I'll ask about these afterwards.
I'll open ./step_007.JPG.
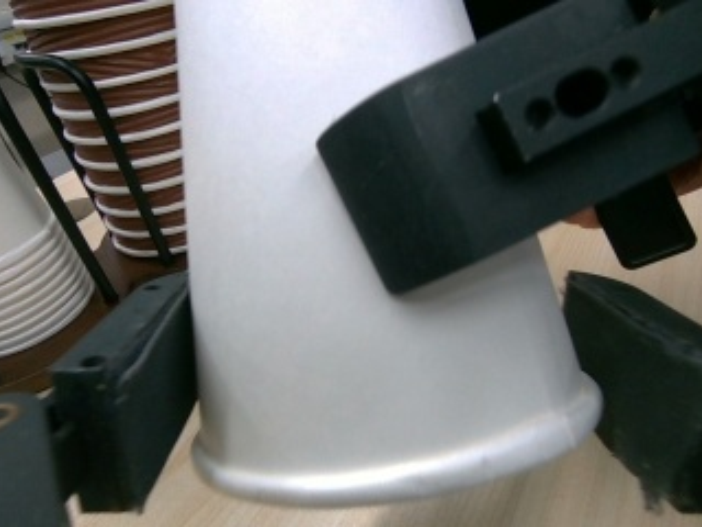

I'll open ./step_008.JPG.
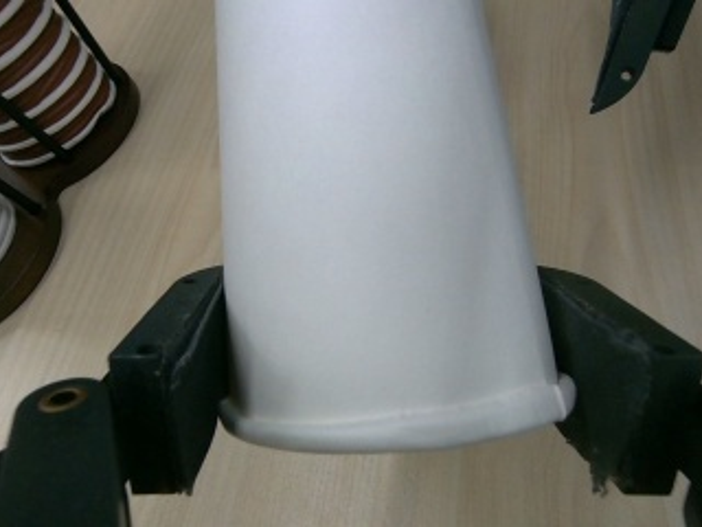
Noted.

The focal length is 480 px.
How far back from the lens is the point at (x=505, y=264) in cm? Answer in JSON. {"result_cm": 7.2}
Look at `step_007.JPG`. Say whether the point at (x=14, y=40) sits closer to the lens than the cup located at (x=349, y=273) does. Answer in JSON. {"result": false}
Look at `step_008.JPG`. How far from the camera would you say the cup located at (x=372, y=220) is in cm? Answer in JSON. {"result_cm": 6.9}
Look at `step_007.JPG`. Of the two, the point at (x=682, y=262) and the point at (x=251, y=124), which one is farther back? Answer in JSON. {"result": "point at (x=682, y=262)"}
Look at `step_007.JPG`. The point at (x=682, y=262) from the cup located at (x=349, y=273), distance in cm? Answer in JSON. {"result_cm": 23.3}
